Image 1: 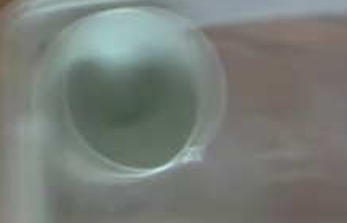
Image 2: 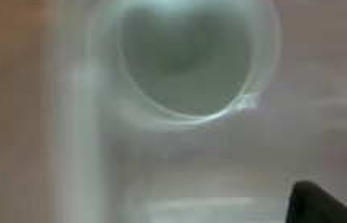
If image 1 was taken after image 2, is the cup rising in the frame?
no

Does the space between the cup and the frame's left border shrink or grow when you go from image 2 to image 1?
shrink

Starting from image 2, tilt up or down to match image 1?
up

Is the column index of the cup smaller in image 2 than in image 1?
no

